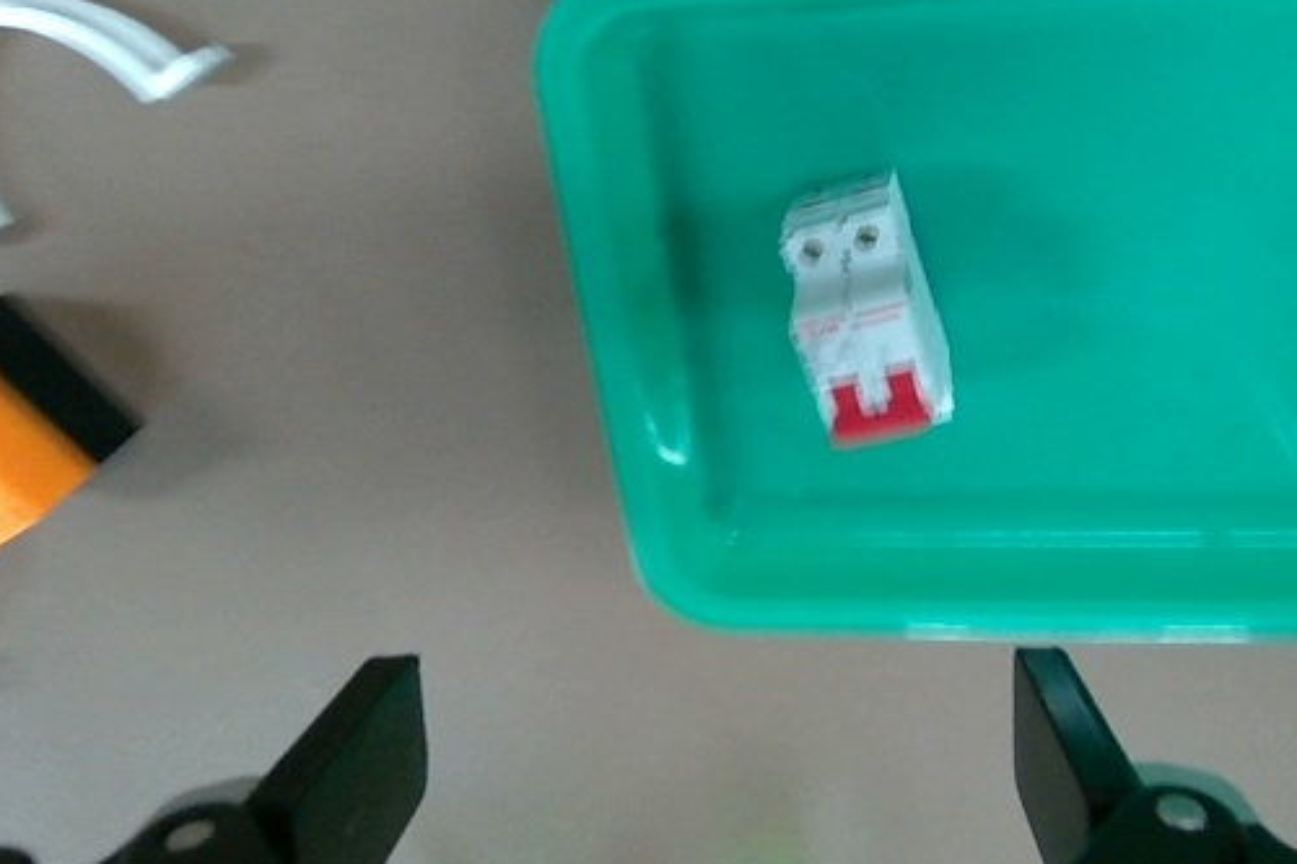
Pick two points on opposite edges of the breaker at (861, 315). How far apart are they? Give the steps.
Actual span ≈ 8.5 cm
Endpoints: (824, 190), (898, 436)
Apparent span = sqrt((898 - 824)^2 + (436 - 190)^2) = 257 px
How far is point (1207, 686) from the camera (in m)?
0.44
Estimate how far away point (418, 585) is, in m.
0.46
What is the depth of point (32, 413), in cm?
39.2
